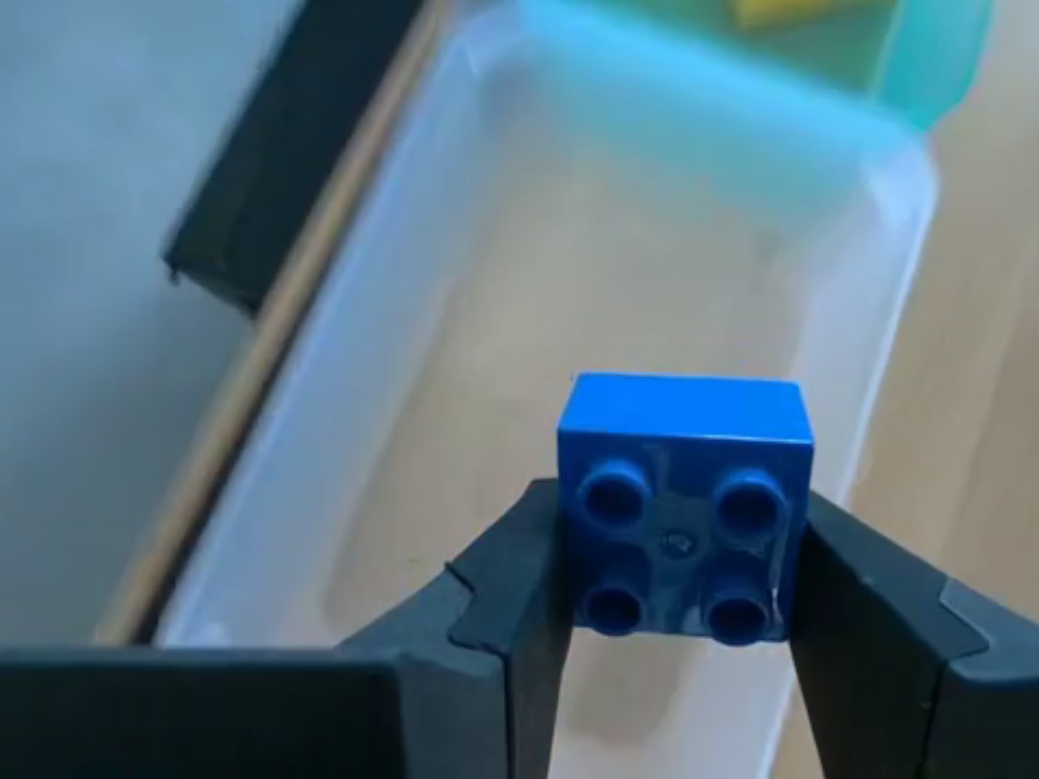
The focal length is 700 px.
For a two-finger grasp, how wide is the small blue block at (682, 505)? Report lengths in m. 0.031 m wide.
